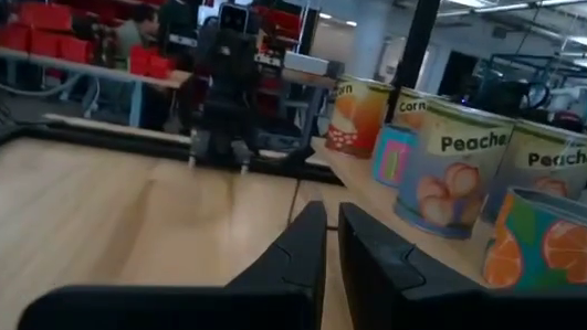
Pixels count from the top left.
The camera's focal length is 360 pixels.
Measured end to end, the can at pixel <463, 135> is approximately 10.0 cm.
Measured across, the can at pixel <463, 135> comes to 6.1 cm.
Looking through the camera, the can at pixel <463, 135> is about 26.1 cm away.
